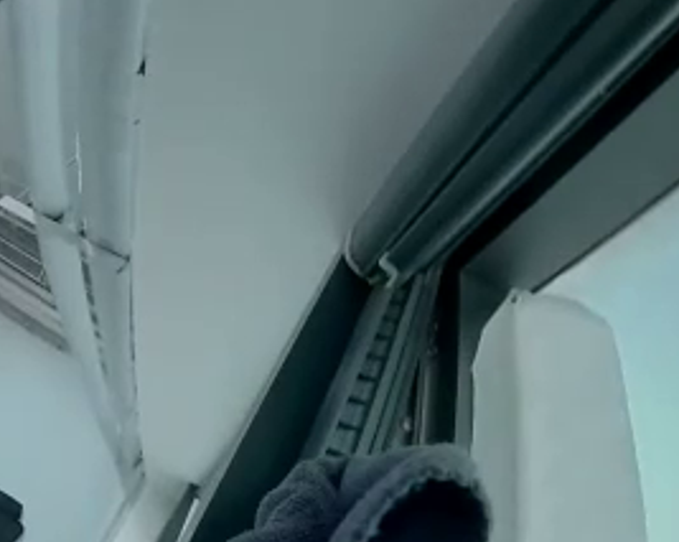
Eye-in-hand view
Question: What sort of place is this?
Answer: It looks like an indoor spot beside a window, seen from a tilted angle.

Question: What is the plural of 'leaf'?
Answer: The plural of 'leaf' is 'leaves'.

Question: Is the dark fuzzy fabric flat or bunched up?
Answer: Bunched up

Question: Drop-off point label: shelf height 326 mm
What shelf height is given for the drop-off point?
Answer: The drop-off point's shelf height is 326 mm.

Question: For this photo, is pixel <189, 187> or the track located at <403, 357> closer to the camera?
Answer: The track located at <403, 357>.

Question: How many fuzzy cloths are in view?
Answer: Just one

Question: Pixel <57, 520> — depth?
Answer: Approximately 222.1cm.

